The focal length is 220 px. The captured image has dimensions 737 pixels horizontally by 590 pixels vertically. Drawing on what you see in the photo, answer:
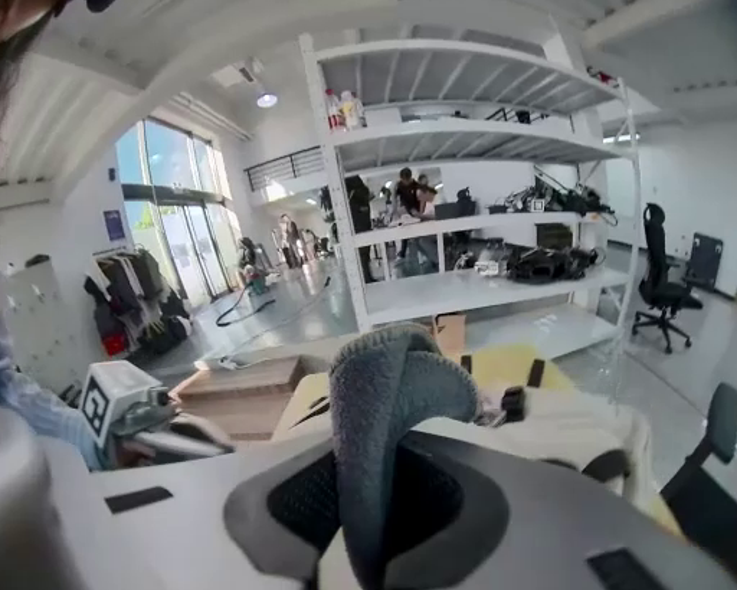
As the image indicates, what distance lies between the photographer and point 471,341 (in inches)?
56.90

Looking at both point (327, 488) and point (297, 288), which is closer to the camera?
point (327, 488)

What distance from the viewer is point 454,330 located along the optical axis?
1.154 m

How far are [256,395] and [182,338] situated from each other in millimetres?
2041

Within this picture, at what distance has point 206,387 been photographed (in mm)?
1468

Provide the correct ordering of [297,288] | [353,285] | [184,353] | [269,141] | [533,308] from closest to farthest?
[353,285] → [533,308] → [184,353] → [297,288] → [269,141]

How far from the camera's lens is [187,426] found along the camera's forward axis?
0.590ft

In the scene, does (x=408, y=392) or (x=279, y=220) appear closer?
(x=408, y=392)

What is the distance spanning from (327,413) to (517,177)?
4.601 metres

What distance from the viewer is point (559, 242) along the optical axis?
329.7 cm

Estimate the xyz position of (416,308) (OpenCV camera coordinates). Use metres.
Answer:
(0.230, 0.064, 1.023)

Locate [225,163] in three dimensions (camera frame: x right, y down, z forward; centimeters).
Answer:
(-394.2, -376.1, 507.7)

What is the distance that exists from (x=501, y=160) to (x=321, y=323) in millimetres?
2033

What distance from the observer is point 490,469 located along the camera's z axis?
5.3cm

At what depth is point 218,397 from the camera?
1439 millimetres

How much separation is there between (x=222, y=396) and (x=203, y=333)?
158.4cm

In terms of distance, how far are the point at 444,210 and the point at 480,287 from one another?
0.487 metres

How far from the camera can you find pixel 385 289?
1.351 m

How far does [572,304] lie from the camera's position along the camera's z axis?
1.628 m

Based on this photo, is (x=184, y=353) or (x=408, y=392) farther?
(x=184, y=353)

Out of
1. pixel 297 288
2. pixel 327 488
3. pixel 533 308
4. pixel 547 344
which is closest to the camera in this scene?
pixel 327 488

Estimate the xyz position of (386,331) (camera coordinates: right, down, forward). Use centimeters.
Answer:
(0.7, 1.4, 8.3)

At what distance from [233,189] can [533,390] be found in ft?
24.325
